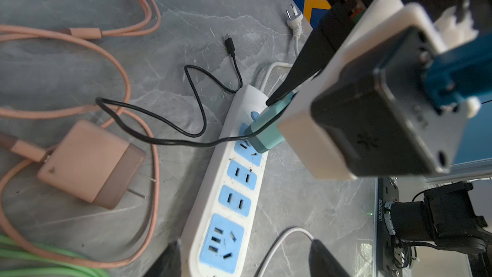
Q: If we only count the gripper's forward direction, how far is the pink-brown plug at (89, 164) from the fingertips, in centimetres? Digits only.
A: 4.6
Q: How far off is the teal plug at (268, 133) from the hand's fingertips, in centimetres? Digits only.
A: 9.8
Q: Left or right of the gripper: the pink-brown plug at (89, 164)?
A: left
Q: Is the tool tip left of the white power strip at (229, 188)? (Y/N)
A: N.
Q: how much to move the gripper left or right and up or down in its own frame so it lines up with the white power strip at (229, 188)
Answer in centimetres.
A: left 1.6, down 4.0
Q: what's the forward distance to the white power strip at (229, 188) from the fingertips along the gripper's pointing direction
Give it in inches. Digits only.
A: 3.4
